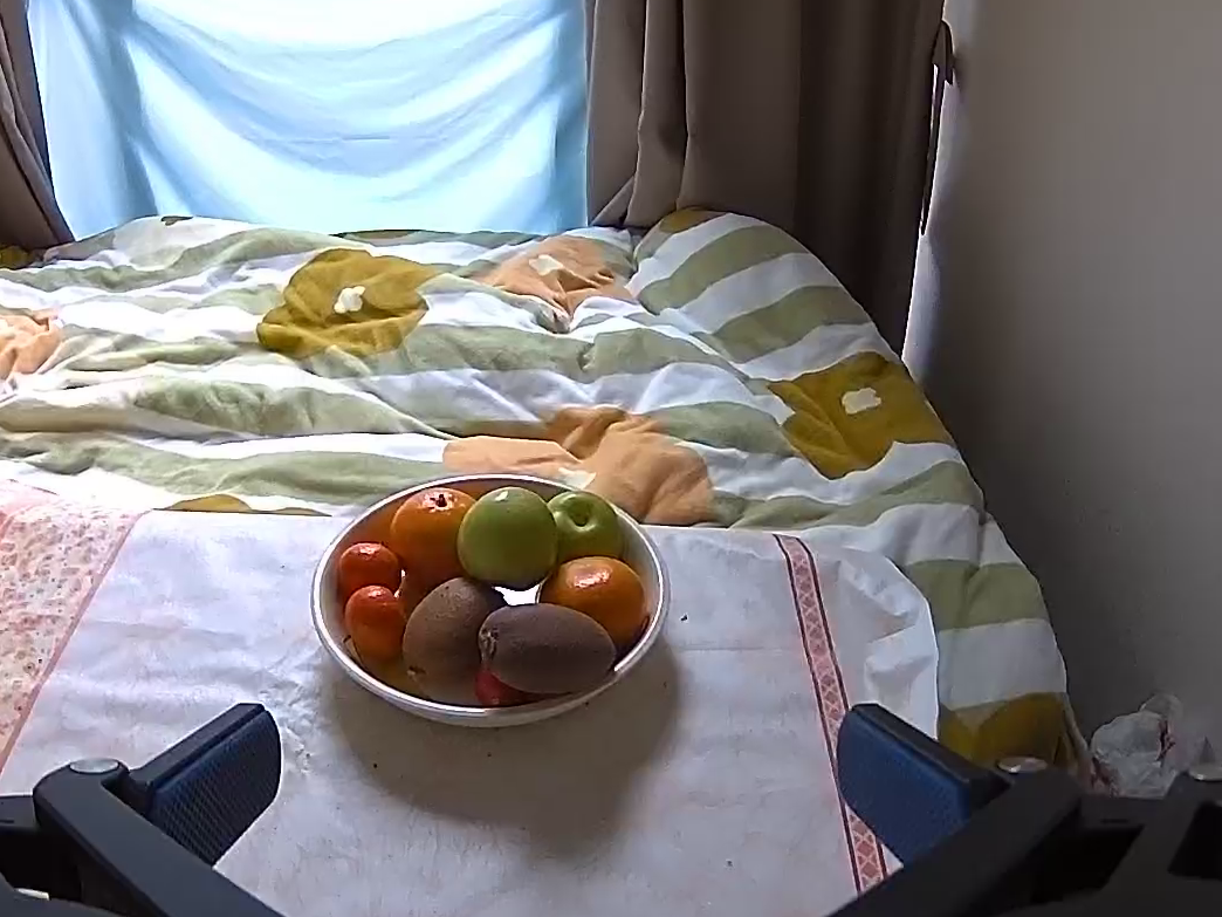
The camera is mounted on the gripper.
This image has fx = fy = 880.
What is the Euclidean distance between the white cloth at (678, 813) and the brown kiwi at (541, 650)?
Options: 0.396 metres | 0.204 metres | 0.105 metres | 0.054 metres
0.105 metres
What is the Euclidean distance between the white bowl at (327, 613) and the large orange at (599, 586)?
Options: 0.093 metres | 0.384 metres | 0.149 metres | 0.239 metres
0.149 metres
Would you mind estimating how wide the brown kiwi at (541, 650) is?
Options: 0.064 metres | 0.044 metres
0.044 metres
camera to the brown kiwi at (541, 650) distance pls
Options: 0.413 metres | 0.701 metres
0.413 metres
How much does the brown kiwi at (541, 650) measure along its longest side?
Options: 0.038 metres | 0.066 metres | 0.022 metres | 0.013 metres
0.066 metres
